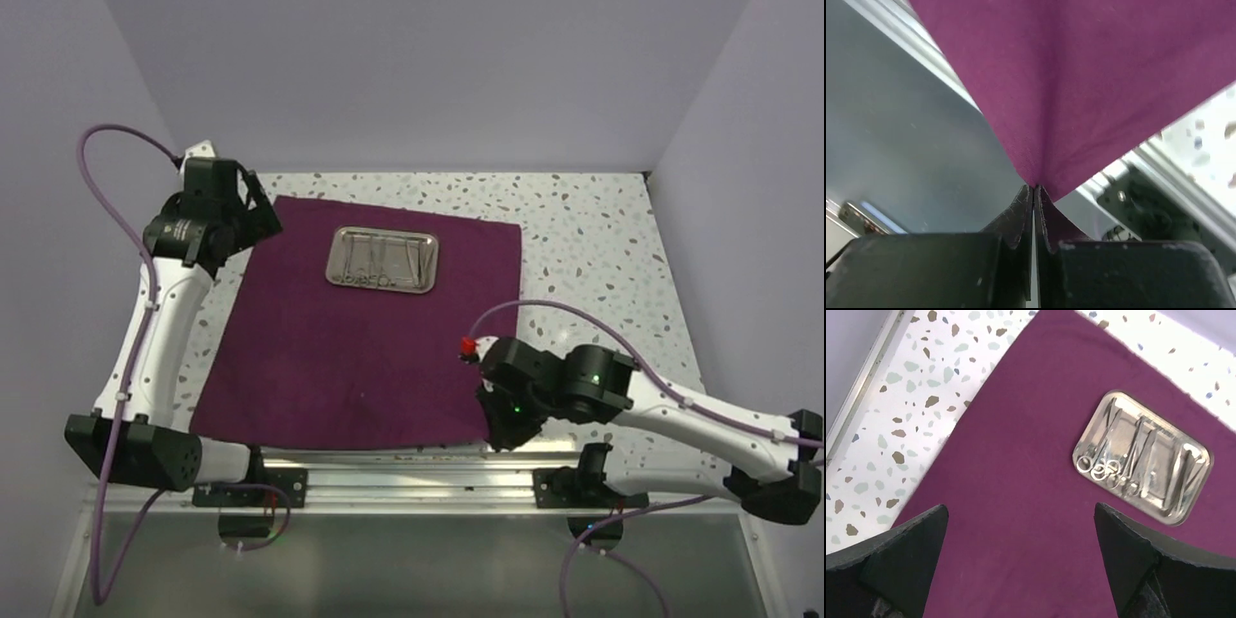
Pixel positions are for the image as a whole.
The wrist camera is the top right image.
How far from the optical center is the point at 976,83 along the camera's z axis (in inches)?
10.32

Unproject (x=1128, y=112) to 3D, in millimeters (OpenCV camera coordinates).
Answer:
(90, -44, 243)

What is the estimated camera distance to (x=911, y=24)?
282mm

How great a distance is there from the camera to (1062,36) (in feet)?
0.742

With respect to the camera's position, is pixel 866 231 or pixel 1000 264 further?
pixel 866 231

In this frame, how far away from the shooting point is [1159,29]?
0.210 metres

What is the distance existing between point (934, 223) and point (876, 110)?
22.6 centimetres

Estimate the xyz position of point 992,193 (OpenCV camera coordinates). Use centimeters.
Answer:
(-6.7, 5.4, 38.6)

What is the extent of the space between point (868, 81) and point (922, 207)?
0.230 m

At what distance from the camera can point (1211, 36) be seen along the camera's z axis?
206mm

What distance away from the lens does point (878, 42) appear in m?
0.305

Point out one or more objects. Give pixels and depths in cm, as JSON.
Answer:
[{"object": "cloth", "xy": [1082, 83], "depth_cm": 24.0}]

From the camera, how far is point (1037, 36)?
0.230m

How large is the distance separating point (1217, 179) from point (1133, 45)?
0.580ft

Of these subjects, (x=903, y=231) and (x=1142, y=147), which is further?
(x=903, y=231)

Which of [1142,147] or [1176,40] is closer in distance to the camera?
[1176,40]

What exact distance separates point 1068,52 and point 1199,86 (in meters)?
0.121

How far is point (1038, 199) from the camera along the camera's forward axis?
0.366ft
